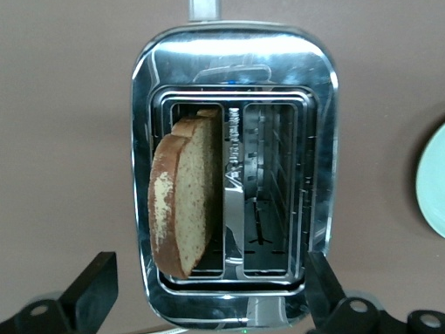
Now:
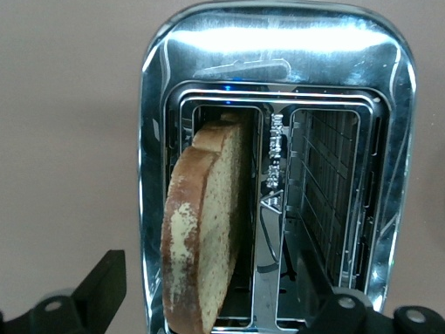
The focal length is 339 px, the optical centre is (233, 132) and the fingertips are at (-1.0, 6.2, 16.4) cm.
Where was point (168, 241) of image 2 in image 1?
[153, 199]
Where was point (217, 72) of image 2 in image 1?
[188, 78]
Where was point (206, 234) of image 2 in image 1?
[181, 195]
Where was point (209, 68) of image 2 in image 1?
[181, 75]
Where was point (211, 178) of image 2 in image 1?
[184, 155]
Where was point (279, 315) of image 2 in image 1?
[246, 267]
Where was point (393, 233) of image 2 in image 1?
[329, 197]
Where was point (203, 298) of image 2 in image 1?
[181, 244]
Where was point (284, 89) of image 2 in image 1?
[239, 89]
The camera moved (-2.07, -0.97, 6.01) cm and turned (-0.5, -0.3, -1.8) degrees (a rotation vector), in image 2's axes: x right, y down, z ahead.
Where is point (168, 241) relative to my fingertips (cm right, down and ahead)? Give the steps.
Match in image 1: (153, 199)
Lens distortion: small
Corrected for the turn = (153, 199) rotated by (0.5, 0.3, 1.8) degrees = (153, 193)
Parallax in y = 193 - 241 = -48 px
Pixels from centre = 193 - 132 = 61 px
Depth = (focal length · move down - pixels from centre · move ahead) / parallax = (339 · (-0.97) - 61 · 6.01) / (-48) = (-328.83 - 366.61) / (-48) = -695.44 / (-48) = 14.5 cm
Right of the camera = (x - centre x) · depth / focal length = (168 - 233) · 14.5 / 339 = -2.8 cm
Down from the camera = (y - centre y) · depth / focal length = (241 - 132) · 14.5 / 339 = 4.7 cm
From the fingertips = (right, down, depth) - fingertips = (-2.8, 4.7, 14.5) - (-1.0, 6.2, 16.4) = (-1.8, -1.5, -1.9) cm
Between the fingers? maybe
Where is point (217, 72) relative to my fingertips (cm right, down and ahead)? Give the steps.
Match in image 1: (188, 78)
Lens distortion: small
Corrected for the turn = (188, 78) rotated by (0.5, 0.3, 1.8) degrees = (192, 74)
Parallax in x = 192 - 217 = -25 px
Pixels from centre = 192 - 233 = -41 px
Depth = (focal length · move right - pixels from centre · move ahead) / parallax = (339 · (-2.07) - (-41) · 6.01) / (-25) = (-701.73 - (-246.41)) / (-25) = -455.32 / (-25) = 18.2 cm
Right of the camera = (x - centre x) · depth / focal length = (217 - 233) · 18.2 / 339 = -0.9 cm
Down from the camera = (y - centre y) · depth / focal length = (72 - 132) · 18.2 / 339 = -3.2 cm
From the fingertips = (right, down, depth) - fingertips = (-0.9, -3.2, 18.2) - (-1.0, 6.2, 16.4) = (0.1, -9.4, 1.8) cm
Between the fingers? no
